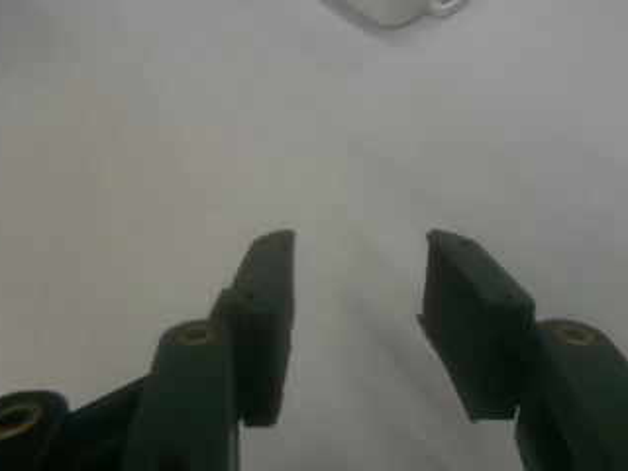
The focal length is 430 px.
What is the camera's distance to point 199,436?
0.165 feet

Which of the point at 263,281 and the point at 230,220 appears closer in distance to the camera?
the point at 263,281

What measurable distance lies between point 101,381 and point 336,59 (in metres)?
0.17

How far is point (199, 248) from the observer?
167mm

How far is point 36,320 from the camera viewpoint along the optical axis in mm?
162

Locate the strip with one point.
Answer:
(399, 8)

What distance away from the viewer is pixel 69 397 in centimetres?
14.7

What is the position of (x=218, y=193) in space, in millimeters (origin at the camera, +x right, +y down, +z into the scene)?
(-39, -17, 177)

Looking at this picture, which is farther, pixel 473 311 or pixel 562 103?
pixel 562 103

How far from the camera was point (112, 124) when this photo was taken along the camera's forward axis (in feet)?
0.67

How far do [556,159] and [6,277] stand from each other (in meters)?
0.22

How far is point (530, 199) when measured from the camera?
15.6 centimetres

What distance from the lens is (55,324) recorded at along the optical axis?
0.16 m

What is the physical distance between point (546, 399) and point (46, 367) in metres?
0.16

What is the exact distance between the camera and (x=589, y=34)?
0.613 ft

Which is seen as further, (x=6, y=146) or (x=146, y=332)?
(x=6, y=146)

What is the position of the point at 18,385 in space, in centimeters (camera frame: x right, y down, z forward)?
(-10.4, 5.3, 15.1)

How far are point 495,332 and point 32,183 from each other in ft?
0.67
